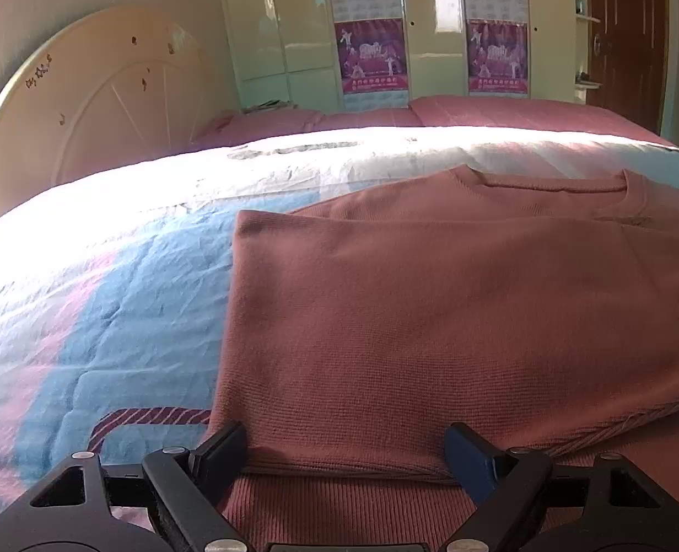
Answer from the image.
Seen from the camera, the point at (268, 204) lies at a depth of 13 in.
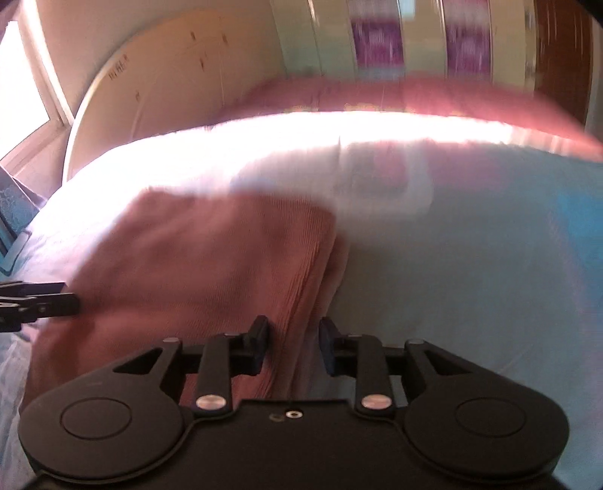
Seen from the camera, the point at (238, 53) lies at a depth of 52 in.
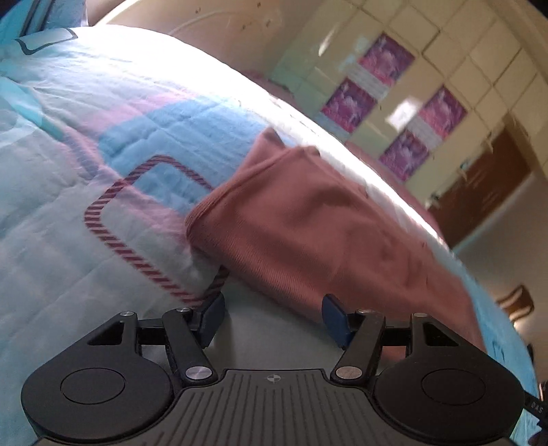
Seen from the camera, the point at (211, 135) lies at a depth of 11 in.
